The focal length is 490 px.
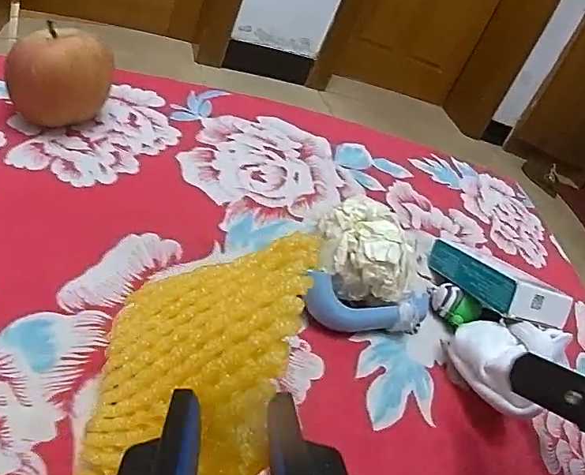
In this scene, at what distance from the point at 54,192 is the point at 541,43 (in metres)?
2.38

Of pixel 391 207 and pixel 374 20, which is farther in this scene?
pixel 374 20

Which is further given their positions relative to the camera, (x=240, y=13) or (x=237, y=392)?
(x=240, y=13)

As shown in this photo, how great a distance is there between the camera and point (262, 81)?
1.81m

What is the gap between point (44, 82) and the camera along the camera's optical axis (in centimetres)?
24.4

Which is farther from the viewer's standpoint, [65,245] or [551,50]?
[551,50]

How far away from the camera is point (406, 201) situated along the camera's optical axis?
1.197 ft

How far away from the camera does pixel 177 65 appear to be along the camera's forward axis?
1.67 meters

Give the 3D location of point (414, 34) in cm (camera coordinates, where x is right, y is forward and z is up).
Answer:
(59.2, 210.9, 96.2)

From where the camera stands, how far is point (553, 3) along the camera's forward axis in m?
1.82

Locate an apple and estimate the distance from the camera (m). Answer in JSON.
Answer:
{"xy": [60, 79], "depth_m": 0.247}

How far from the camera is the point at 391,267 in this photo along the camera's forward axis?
229 millimetres

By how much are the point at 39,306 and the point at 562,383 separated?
0.22 meters

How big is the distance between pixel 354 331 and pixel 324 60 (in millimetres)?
1812

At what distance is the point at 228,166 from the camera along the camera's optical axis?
31.0cm

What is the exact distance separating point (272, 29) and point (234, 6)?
17.5 cm

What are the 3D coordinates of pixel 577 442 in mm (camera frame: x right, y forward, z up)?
(182, 246, -121)

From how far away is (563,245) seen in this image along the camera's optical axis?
6.088ft

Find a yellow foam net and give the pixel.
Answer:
(198, 327)
